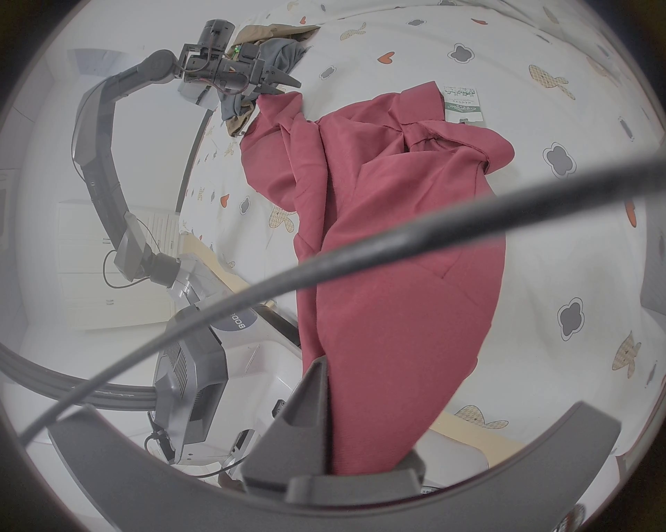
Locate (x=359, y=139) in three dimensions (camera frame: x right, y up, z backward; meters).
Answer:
(0.029, 0.136, -0.168)

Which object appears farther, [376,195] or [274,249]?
[274,249]

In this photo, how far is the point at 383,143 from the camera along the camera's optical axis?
0.180 m

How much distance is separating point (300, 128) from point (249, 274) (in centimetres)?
32.1

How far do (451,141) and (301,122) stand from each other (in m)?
0.196

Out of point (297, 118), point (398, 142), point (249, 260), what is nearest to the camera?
point (398, 142)

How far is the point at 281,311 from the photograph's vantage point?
13.27 inches

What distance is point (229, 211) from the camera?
18.23 inches

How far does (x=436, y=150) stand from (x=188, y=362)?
1.170 ft

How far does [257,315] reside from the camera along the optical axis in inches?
10.53

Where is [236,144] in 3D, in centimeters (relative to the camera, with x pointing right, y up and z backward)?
(-31.4, 39.9, -47.5)

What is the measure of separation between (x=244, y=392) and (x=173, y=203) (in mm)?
3202

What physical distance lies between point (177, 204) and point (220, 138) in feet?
8.158

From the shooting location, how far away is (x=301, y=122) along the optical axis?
0.685ft

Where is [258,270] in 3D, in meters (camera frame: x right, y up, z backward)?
(-0.162, -0.010, -0.375)

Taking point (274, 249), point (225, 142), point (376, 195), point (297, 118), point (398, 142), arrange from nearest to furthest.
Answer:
point (376, 195), point (398, 142), point (297, 118), point (274, 249), point (225, 142)

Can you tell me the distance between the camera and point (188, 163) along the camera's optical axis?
2.033m

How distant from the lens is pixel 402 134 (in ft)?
0.554

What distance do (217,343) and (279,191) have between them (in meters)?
0.228

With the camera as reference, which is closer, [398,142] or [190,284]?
[398,142]

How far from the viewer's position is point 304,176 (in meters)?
0.173

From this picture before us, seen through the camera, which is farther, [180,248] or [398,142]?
[180,248]

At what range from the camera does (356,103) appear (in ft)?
0.724
